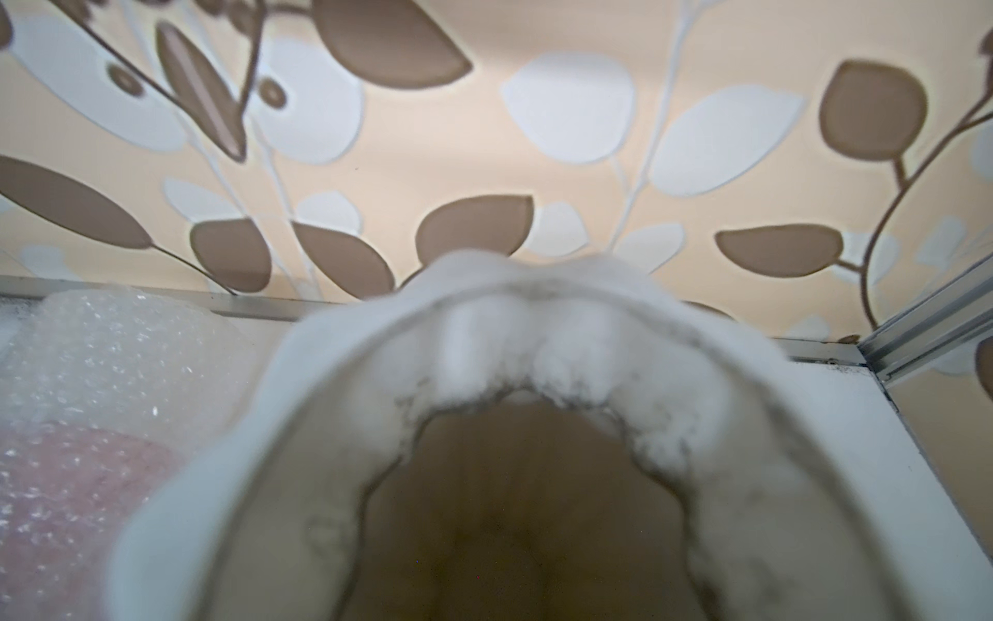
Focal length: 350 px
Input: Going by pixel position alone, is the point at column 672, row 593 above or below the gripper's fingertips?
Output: below
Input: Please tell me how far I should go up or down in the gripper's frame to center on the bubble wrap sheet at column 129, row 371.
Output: 42 mm down
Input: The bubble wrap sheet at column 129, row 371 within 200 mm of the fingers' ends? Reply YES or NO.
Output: NO
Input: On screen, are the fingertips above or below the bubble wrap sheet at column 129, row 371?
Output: below
